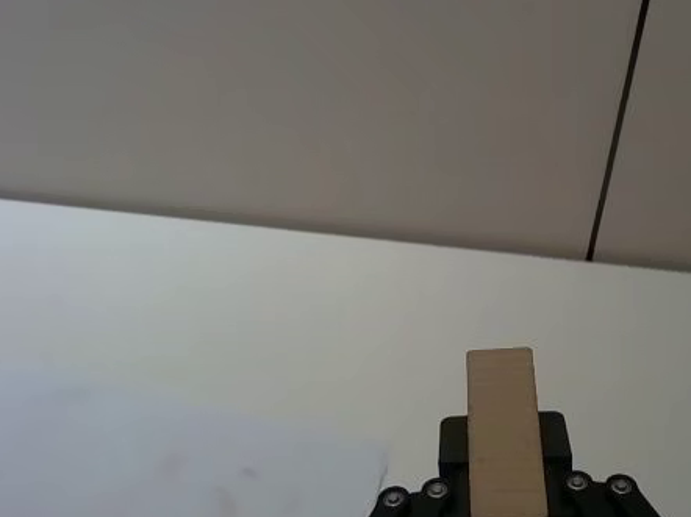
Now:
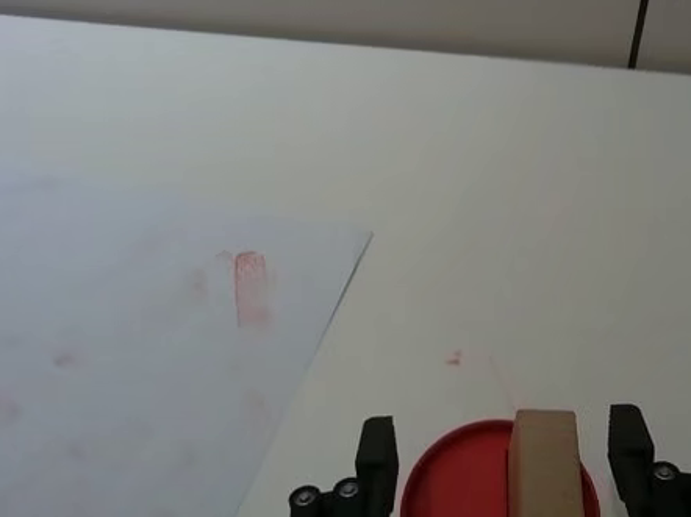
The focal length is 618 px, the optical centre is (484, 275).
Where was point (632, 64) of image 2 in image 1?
[590, 257]
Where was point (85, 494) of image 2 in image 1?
out of view
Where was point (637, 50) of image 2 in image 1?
[594, 242]
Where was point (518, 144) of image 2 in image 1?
[503, 321]
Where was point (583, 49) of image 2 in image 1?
[553, 237]
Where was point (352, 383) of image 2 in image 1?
out of view
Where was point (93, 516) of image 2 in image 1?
out of view
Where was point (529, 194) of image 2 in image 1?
hidden
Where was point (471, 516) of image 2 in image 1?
out of view
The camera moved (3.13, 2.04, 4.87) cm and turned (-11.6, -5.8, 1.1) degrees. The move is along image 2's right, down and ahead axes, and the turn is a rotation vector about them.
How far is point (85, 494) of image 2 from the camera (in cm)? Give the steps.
Same point in image 1: out of view, so can't triangulate
Depth by eye: about 20.8 cm
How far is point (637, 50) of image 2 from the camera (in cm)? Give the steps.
Same point in image 1: (594, 242)
Lens distortion: small
Without the rotation = (594, 242) rotated by (11.6, 5.8, -1.1) degrees = (663, 108)
Disparity in y = 108 - 50 = 58 px
Pixels from centre = 108 - 275 = -167 px
Depth = (focal length * move down - pixels from centre * move ahead) / disparity = (618 * 2.04 - (-167) * 4.87) / 58 = (1260.72 - (-813.29)) / 58 = 2074.01 / 58 = 35.8 cm
